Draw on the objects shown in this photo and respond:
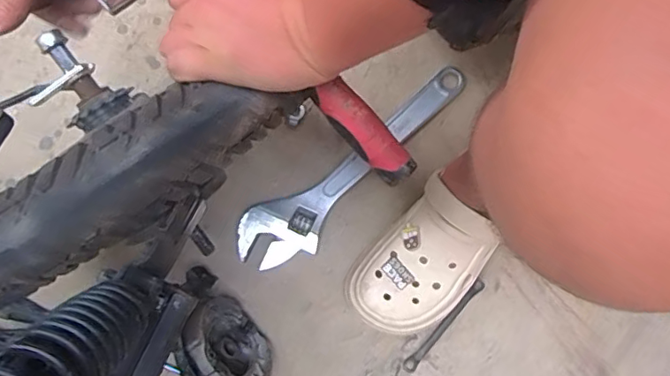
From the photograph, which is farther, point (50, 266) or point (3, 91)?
point (3, 91)

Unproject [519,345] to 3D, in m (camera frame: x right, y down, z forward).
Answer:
(0.220, 0.189, 0.643)

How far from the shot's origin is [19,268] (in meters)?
0.325

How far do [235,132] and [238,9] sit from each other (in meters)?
0.079

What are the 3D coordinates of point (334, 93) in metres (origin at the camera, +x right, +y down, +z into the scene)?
(0.000, -0.066, 0.376)

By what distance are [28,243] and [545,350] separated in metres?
0.563

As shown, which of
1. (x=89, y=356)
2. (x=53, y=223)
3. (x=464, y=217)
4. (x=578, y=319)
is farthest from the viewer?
(x=578, y=319)

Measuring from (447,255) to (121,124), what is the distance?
1.264 ft

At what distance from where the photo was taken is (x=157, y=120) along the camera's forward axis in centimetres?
32.8

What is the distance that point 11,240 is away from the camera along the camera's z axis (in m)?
0.315

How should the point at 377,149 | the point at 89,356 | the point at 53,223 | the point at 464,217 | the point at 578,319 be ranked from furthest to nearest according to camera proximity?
the point at 578,319 > the point at 464,217 > the point at 377,149 > the point at 53,223 > the point at 89,356

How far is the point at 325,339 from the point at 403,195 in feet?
0.659

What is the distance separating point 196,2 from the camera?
1.168 ft

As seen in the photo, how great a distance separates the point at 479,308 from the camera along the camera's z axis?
653 mm

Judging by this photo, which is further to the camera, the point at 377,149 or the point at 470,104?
the point at 470,104

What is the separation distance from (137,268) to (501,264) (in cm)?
44.2

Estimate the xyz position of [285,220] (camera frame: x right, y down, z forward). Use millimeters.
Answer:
(-59, 39, 652)

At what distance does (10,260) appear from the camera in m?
0.320

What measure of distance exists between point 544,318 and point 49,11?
2.017 ft

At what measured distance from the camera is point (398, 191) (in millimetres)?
678

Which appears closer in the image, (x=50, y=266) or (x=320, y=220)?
(x=50, y=266)

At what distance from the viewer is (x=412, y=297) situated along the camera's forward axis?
0.600m

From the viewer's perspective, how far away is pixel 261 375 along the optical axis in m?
0.592
